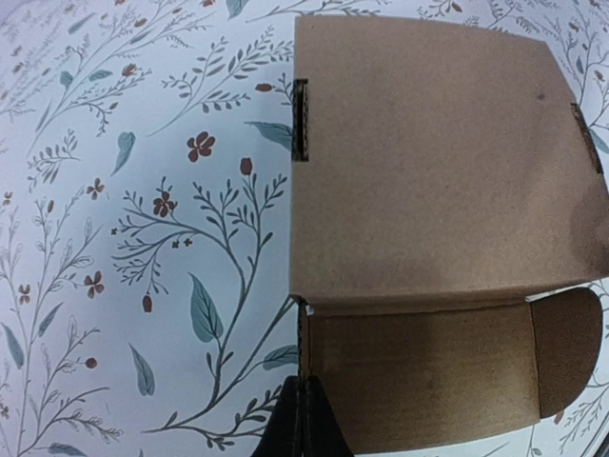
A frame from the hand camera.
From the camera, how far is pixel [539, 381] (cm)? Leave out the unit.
10.7
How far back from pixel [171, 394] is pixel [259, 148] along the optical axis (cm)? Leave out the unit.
3.0
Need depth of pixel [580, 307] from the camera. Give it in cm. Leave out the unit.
8.9
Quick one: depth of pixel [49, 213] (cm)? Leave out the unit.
15.9
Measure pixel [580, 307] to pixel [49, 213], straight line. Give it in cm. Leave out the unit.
27.5
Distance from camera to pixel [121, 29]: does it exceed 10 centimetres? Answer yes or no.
Yes.
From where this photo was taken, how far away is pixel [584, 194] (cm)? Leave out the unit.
7.7
